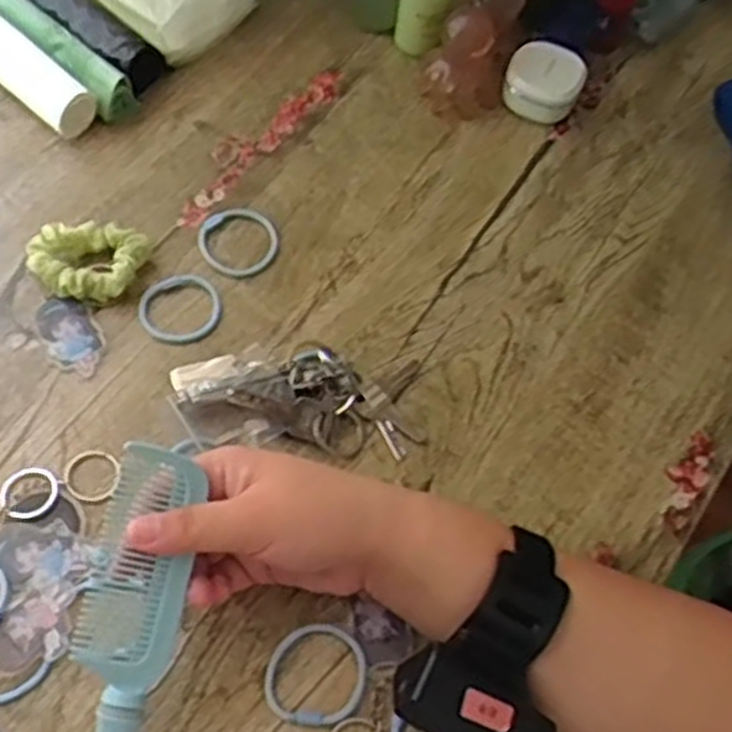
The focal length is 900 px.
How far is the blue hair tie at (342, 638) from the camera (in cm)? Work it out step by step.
Endpoints: (264, 675), (368, 675)
Real size ≈ 5.2 cm
Size in the image = 368 - 264 = 104 px
Distance from the camera = focal length · real size / size in the image = 900 · 5.2 / 104 = 45.0 cm
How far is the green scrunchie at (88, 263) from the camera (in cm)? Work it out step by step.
Endpoints: (25, 255), (151, 255)
Real size ≈ 7.6 cm
Size in the image = 151 - 25 = 126 px
Distance from the camera = focal length · real size / size in the image = 900 · 7.6 / 126 = 54.3 cm
